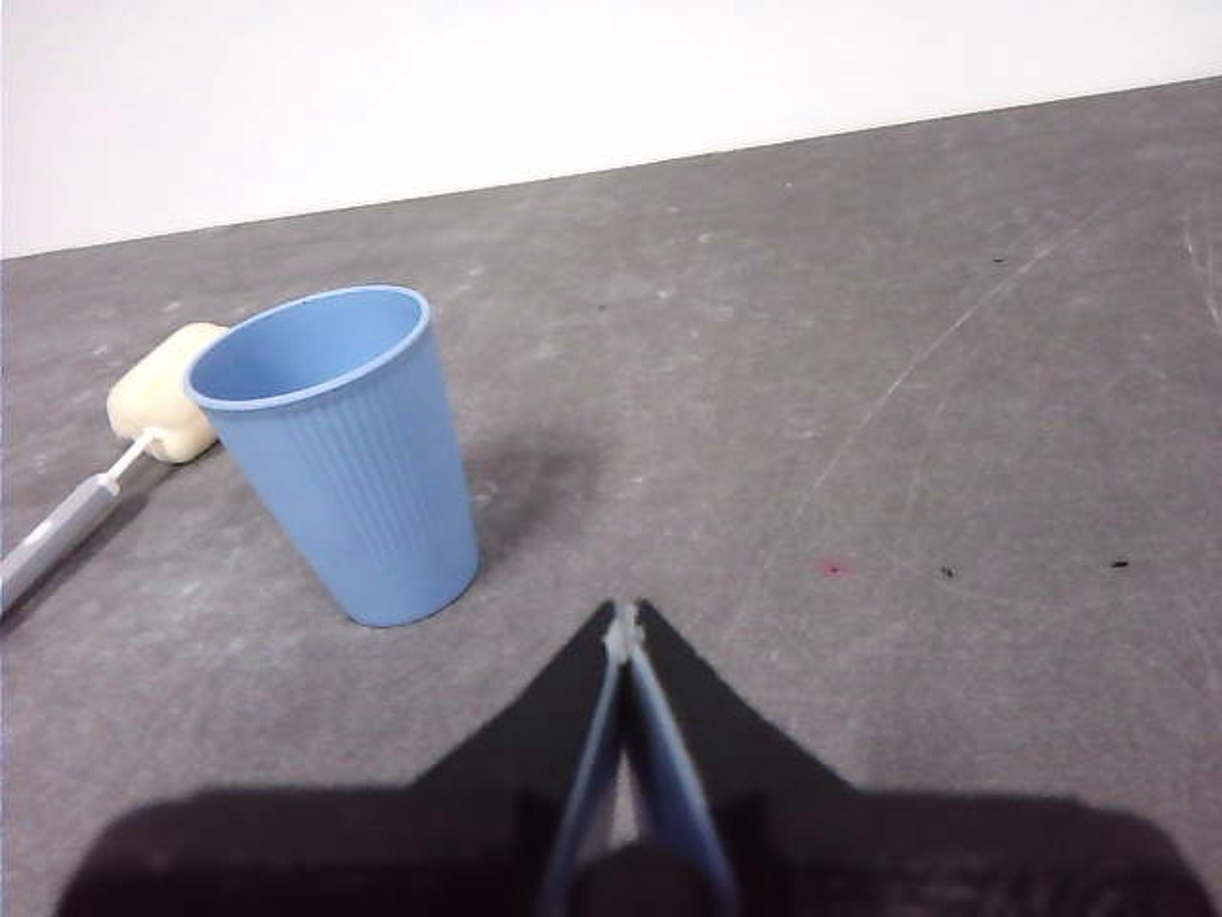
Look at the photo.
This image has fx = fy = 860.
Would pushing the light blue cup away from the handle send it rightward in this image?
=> yes
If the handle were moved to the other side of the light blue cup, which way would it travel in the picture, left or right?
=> right
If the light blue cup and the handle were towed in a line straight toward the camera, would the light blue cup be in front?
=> yes
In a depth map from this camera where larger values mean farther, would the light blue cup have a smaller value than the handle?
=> yes
